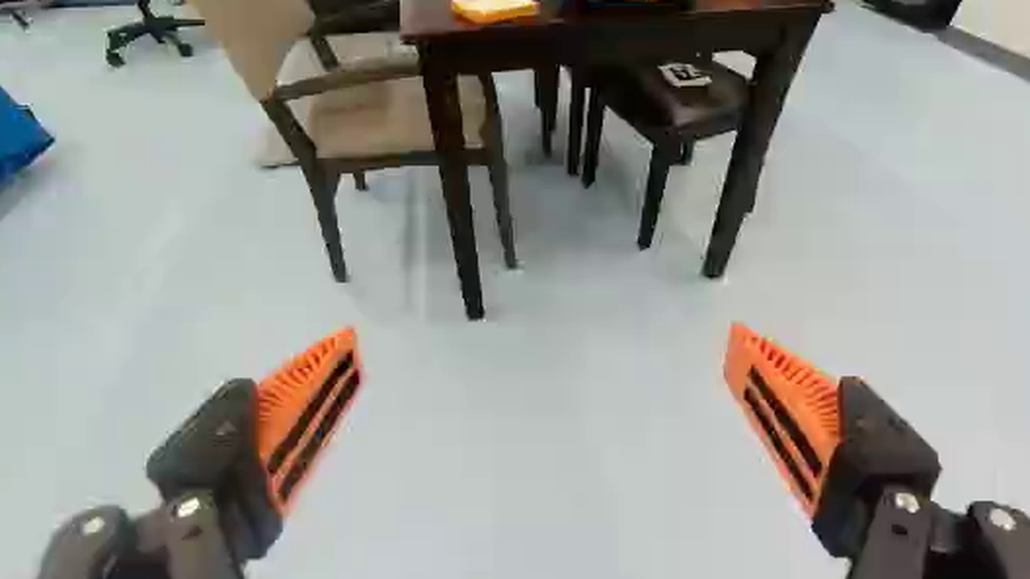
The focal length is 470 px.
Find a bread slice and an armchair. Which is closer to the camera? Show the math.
Bread slice: at (492, 8), depth ≈ 76.9 cm
Armchair: at (379, 125), depth ≈ 113.4 cm
Compare the depths: 76.9 < 113.4
Closer to the camera: bread slice
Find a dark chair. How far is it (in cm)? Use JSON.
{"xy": [697, 106], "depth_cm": 124.1}
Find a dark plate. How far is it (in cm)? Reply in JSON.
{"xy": [677, 0], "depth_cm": 83.4}
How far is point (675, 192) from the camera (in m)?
1.641
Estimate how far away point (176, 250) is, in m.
1.400
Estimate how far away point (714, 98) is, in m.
1.273
